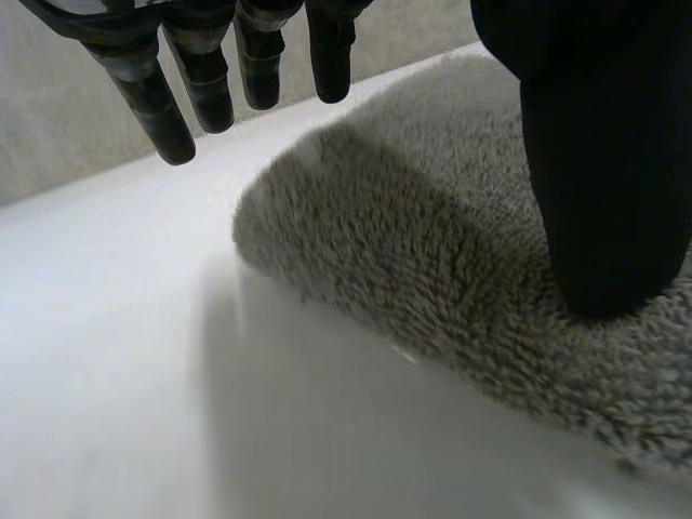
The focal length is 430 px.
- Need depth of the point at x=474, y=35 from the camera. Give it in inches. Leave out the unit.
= 26.6
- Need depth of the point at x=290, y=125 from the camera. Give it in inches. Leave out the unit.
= 22.6
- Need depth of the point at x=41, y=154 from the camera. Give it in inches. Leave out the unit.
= 23.1
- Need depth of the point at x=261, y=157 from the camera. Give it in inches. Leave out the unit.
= 20.3
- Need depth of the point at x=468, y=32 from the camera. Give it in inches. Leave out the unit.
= 26.5
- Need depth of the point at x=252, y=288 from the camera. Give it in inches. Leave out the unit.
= 13.6
